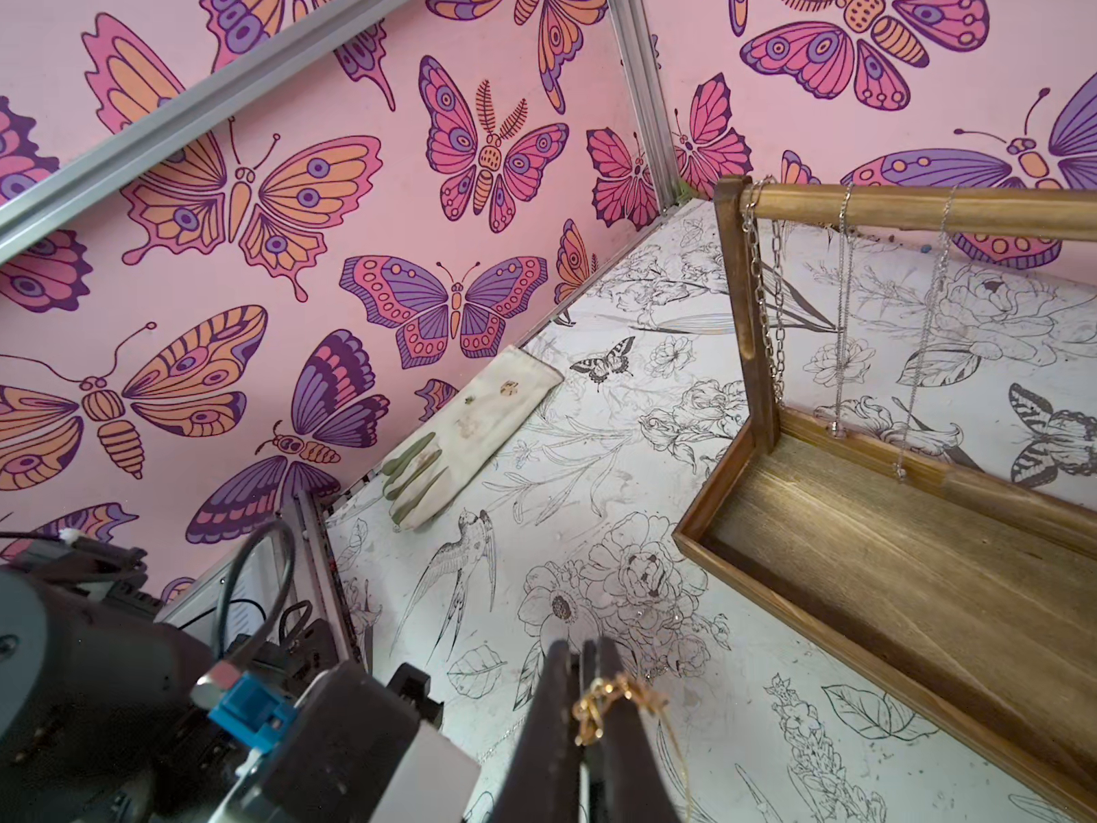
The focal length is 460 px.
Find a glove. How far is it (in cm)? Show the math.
Position in the image: (438, 458)
Edges: (391, 506), (537, 360)
Apparent size = √((537 - 391)² + (506 - 360)²) = 206 px
Real size ≈ 25.0 cm
Depth = focal length × real size / apparent size = 460 × 25.0 / 206 = 55.8 cm
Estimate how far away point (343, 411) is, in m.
0.644
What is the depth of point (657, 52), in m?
0.654
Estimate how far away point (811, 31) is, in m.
0.486
